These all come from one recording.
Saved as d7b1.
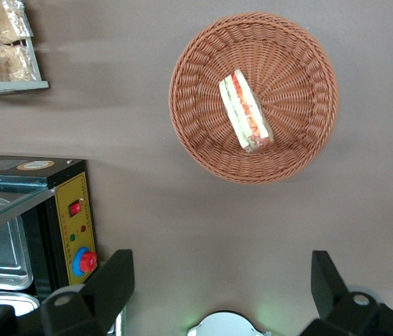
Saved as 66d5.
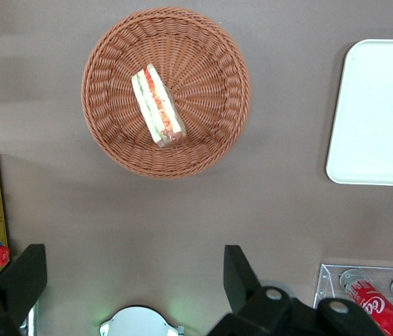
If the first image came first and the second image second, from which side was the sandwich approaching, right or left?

right

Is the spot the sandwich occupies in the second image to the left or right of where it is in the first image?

left

